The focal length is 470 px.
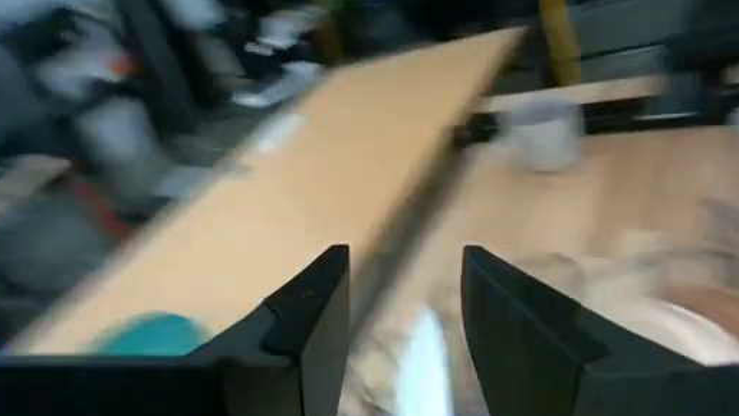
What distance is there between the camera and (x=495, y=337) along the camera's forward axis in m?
0.09

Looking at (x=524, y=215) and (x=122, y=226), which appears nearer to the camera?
(x=524, y=215)

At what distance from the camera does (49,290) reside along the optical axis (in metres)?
2.88

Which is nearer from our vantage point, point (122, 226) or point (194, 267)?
point (194, 267)

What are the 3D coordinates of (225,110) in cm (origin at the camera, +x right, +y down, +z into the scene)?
(-114.0, -77.0, 359.9)

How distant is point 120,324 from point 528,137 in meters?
0.94

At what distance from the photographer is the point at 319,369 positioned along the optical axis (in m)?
0.07

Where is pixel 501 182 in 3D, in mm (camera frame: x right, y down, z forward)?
(220, -44, 789)

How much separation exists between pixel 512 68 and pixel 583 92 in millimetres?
363

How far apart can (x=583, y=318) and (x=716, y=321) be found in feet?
1.62

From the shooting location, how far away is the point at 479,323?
0.10m

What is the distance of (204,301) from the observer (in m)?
0.93

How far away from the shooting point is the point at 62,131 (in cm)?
305.8

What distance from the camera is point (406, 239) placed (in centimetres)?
79.4

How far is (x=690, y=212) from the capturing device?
22.15 inches

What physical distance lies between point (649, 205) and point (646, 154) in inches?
4.31

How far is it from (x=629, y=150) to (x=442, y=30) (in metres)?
1.98

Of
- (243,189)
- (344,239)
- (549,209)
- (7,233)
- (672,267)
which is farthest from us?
(7,233)

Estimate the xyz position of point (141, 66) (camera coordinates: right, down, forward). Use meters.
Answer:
(-1.637, -1.011, 3.235)

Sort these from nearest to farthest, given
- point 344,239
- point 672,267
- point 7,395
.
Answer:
point 7,395 → point 672,267 → point 344,239

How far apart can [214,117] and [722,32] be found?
3467 millimetres

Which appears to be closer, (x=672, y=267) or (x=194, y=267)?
(x=672, y=267)

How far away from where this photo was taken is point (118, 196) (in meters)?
3.07
